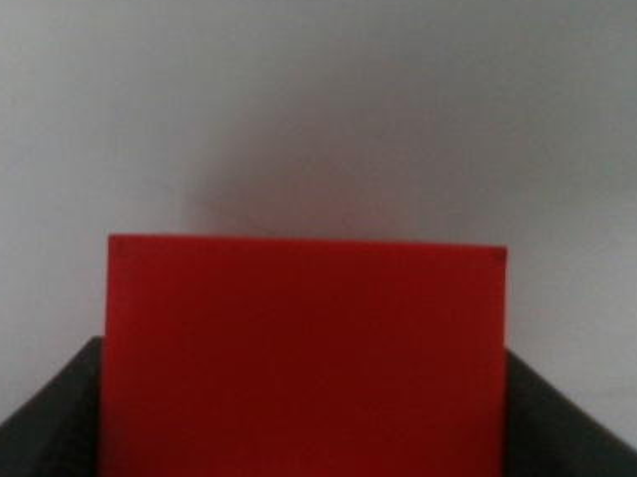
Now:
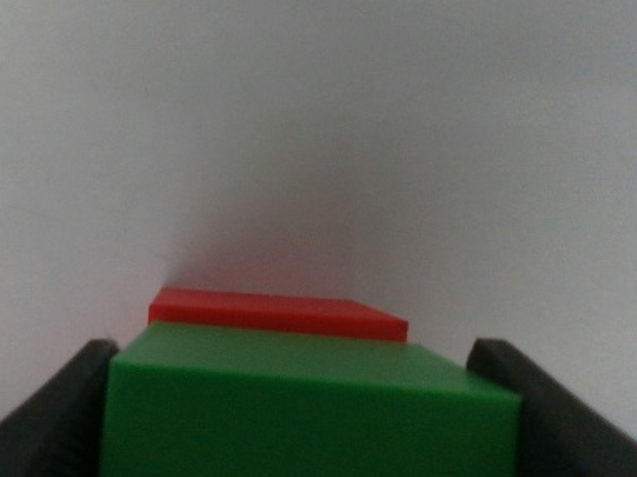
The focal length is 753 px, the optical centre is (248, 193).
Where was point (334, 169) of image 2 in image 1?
[379, 56]
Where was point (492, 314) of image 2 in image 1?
[613, 237]
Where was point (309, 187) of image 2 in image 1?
[346, 83]
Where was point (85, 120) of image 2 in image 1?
[53, 21]
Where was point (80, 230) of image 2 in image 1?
[61, 161]
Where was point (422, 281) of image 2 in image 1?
[510, 197]
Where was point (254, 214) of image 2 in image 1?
[276, 124]
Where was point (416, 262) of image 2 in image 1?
[500, 173]
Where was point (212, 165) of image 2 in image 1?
[217, 65]
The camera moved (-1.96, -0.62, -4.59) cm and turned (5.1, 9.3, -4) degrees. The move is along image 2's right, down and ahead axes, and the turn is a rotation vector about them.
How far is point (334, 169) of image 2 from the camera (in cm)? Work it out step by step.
Same point in image 1: (379, 56)
Lens distortion: small
Corrected for the turn = (379, 56) rotated by (-5.1, -9.3, 4) degrees = (261, 131)
Disparity in x = 261 − 334 = -73 px
Pixels from centre = 261 − 248 = 13 px
Depth = (focal length × move right − pixels from centre × move ahead) / disparity = (753 × (-1.96) − 13 × (-4.59)) / (-73) = (-1475.88 − (-59.67)) / (-73) = -1416.21 / (-73) = 19.4 cm
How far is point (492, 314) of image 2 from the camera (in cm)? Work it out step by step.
Same point in image 1: (613, 237)
Lens distortion: small
Corrected for the turn = (613, 237) rotated by (-5.1, -9.3, 4) degrees = (469, 320)
Disparity in x = 469 − 492 = -23 px
Pixels from centre = 469 − 248 = 221 px
Depth = (focal length × move right − pixels from centre × move ahead) / disparity = (753 × (-1.96) − 221 × (-4.59)) / (-23) = (-1475.88 − (-1014.39)) / (-23) = -461.49 / (-23) = 20.1 cm
